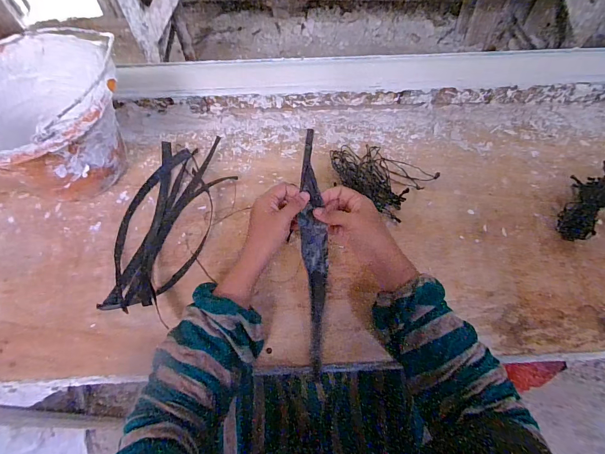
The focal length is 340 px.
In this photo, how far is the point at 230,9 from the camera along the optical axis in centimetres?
222.3

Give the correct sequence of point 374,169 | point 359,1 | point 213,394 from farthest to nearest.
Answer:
point 359,1, point 374,169, point 213,394

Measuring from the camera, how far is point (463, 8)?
206.1 centimetres

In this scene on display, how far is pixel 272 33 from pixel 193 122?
5.991 feet

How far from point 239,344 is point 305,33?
226.3 centimetres

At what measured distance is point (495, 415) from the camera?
0.36 m

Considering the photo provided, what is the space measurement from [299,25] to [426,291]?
226.1 centimetres

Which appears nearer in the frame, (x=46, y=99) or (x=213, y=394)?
(x=213, y=394)

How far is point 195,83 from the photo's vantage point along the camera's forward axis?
2.194ft

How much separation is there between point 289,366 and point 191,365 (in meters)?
0.13

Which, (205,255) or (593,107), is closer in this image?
(205,255)

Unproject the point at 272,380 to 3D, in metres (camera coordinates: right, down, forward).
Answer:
(-0.037, 0.194, 0.427)

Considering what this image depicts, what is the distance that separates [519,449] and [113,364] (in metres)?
0.47

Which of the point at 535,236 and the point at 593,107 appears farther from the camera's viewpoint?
the point at 593,107

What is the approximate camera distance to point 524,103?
673 millimetres

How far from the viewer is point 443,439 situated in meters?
0.37

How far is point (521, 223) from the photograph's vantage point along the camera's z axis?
21.24 inches

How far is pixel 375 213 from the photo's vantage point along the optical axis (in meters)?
0.44

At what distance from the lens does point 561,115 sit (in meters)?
0.66

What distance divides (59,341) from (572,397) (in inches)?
60.48

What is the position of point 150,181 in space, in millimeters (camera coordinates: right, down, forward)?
(-260, -78, 578)

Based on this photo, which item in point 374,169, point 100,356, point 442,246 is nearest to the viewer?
point 100,356

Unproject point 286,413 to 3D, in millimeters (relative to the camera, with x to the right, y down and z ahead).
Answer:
(-19, 228, 412)
